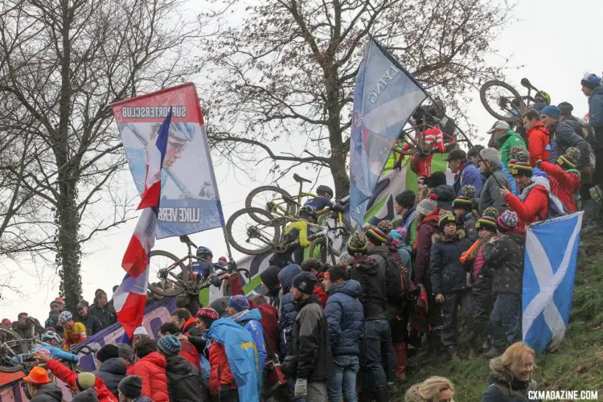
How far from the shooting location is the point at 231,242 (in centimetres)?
1961

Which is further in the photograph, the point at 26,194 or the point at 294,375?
the point at 26,194

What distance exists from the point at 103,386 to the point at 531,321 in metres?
4.79

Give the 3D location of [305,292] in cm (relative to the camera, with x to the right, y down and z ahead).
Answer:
(5, 100, 1223)

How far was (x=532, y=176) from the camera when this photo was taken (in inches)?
555

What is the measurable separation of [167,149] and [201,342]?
2900 mm

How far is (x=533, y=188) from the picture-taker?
13695mm

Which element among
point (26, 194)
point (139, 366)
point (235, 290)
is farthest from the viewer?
point (26, 194)

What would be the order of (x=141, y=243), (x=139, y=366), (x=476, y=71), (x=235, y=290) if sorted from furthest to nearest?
(x=476, y=71)
(x=235, y=290)
(x=141, y=243)
(x=139, y=366)

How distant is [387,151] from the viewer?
13867 mm

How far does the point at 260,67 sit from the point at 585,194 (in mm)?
11177

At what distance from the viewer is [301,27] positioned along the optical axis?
25.2m

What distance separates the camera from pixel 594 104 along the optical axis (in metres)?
15.7

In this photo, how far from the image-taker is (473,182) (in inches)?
627

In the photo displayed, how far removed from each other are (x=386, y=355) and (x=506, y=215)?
227 centimetres

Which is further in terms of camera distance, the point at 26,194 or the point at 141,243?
the point at 26,194

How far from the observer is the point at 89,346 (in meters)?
17.2

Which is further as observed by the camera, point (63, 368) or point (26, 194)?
point (26, 194)

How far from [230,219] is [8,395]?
17.4ft

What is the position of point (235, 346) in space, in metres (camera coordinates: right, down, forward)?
(-0.72, 1.60, 12.30)

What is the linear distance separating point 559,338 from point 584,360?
0.57 meters

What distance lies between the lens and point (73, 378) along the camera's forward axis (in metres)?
11.5

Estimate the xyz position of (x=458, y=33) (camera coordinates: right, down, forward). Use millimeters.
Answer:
(3555, -3792, 25328)
